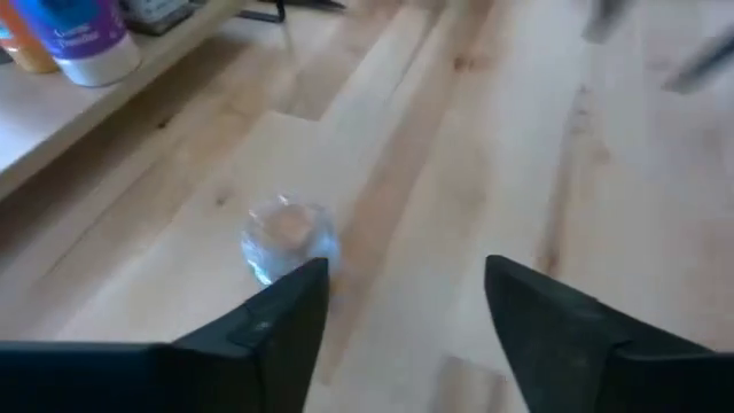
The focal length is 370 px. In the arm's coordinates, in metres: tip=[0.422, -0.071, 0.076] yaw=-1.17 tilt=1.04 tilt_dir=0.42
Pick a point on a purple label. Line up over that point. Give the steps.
Purple label: pixel (77, 26)
Spot straight below the gripper: (399, 362)
Offset right in the picture ≈ -0.178 m
Offset up in the picture ≈ 0.162 m
Picture right, in the arm's axes = (cos(yaw), sin(yaw)) = (cos(-1.17), sin(-1.17)) = (0.390, -0.921)
Picture up, in the arm's axes = (-sin(yaw), cos(yaw)) = (0.921, 0.390)
Move = offset right × picture right + offset up × picture up = -0.178 × (0.390, -0.921) + 0.162 × (0.921, 0.390) = (0.080, 0.227) m
New position = tip + move = (0.422, -0.071) + (0.080, 0.227) = (0.502, 0.156) m
Length of the move = √(0.080² + 0.227²) = 0.241 m
Lined up to begin with (within 0.02 m)? 0.241 ≥ 0.02, so no
